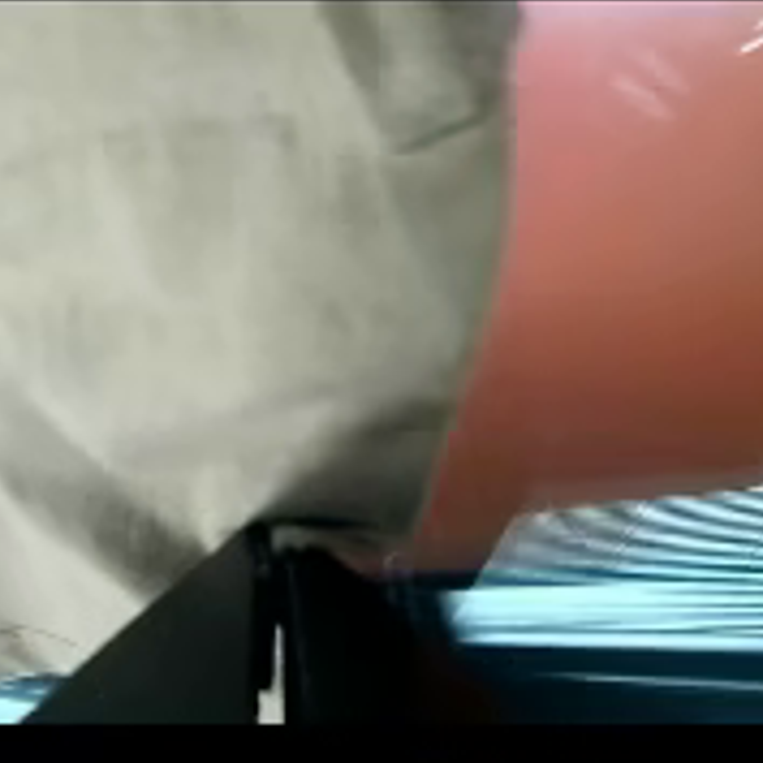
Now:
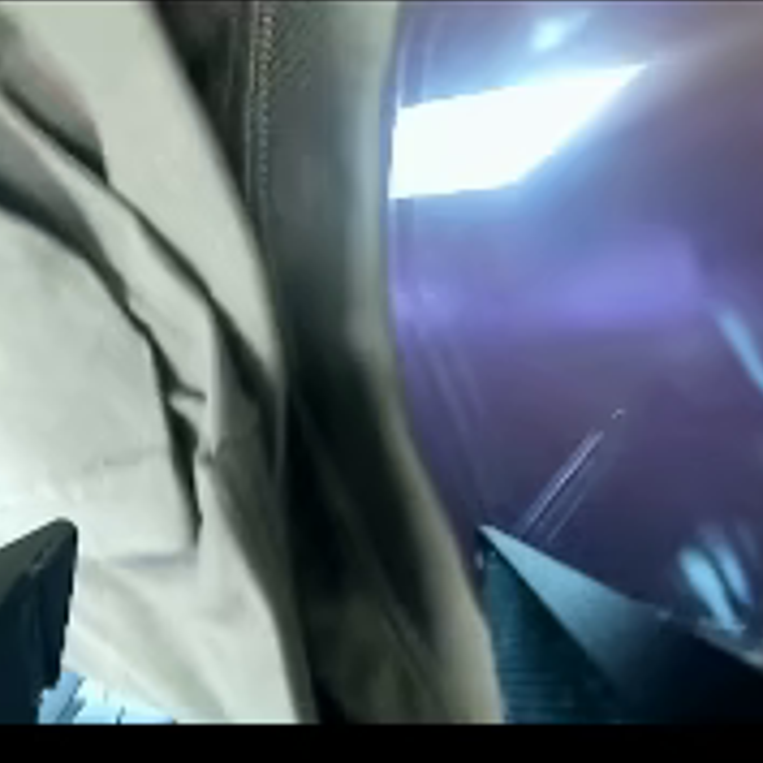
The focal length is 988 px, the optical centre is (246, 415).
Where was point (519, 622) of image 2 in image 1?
on the gripper
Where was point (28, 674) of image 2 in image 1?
on the gripper
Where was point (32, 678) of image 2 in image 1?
on the gripper
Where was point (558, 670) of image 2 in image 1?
on the gripper
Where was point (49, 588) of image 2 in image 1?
on the gripper
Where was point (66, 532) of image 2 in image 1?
on the gripper
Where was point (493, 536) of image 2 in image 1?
on the gripper
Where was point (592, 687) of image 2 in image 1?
on the gripper
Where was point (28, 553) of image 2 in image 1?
on the gripper
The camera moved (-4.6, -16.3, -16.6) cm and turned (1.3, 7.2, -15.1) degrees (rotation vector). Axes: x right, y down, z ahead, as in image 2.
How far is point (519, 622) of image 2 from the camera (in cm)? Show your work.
Same point in image 1: it moves with the camera, so can't triangulate
Estimated depth ~ 14.5 cm
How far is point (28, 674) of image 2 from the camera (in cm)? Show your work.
Same point in image 1: it moves with the camera, so can't triangulate
Estimated depth ~ 14.5 cm
